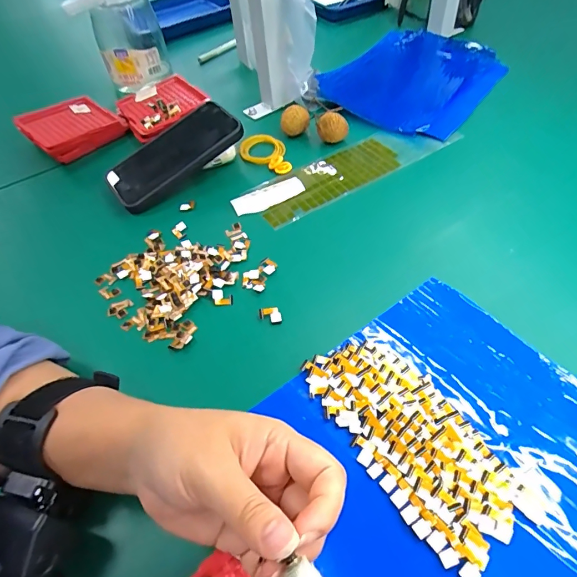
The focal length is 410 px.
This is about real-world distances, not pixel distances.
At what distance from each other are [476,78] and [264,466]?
604mm

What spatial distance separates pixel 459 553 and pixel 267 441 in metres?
0.13

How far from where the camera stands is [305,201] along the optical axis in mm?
445

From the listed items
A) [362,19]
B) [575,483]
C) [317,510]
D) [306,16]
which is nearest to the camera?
[317,510]

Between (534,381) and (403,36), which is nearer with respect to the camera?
(534,381)

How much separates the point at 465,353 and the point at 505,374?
30mm

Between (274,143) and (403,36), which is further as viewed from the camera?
(403,36)

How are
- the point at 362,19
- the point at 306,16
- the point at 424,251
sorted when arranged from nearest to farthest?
the point at 424,251
the point at 306,16
the point at 362,19

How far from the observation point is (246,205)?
0.44m

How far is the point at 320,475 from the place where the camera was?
7.33 inches

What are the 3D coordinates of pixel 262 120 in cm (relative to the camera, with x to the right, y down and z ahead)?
(-3.6, -23.2, 56.0)

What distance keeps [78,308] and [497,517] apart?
15.59 inches

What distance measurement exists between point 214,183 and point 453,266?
0.27 metres

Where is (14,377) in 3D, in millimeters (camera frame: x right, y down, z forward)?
(-169, 55, 251)

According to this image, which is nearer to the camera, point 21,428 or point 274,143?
point 21,428

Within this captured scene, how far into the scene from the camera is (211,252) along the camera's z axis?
0.40 m

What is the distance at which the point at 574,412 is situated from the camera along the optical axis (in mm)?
278

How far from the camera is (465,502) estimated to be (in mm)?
248

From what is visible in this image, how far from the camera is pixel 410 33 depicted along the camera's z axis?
680 mm

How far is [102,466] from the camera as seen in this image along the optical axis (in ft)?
0.73

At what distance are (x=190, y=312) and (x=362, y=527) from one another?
0.21 m

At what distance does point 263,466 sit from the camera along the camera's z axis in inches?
7.86

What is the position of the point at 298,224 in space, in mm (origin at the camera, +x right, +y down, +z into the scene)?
(11, -65, 419)
